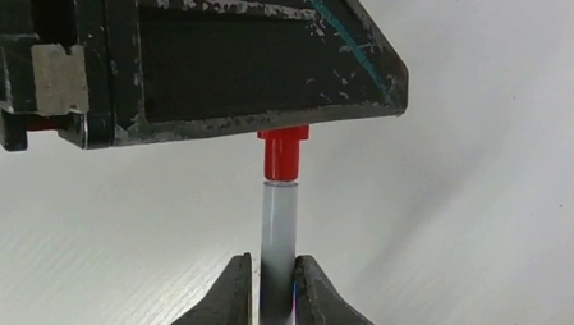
Tell me: the spot at 108,210 or the spot at 353,67, which is nearer the camera?
The spot at 353,67.
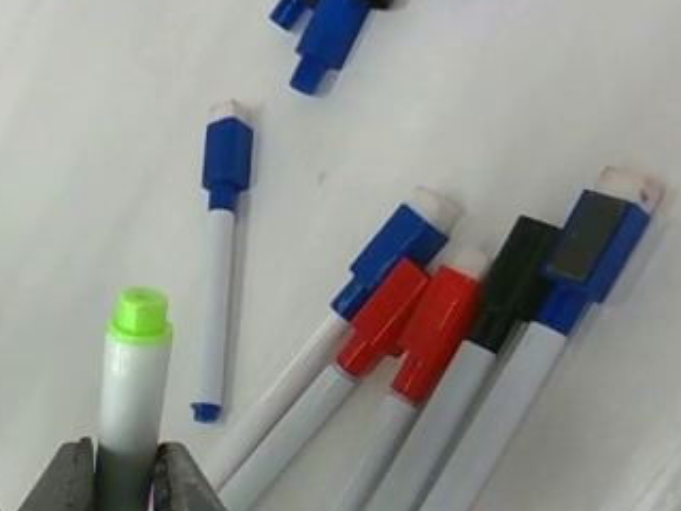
Tell me: the spot at 3,337 or the spot at 452,435, which is nearer the camera?
The spot at 452,435.
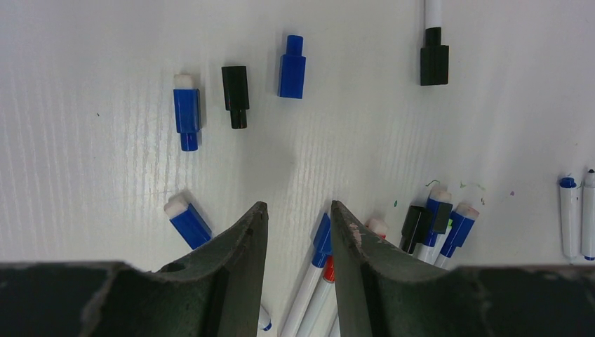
Tell me: the spot at 84,27 or the spot at 230,246, which is nearer the camera?
The spot at 230,246.
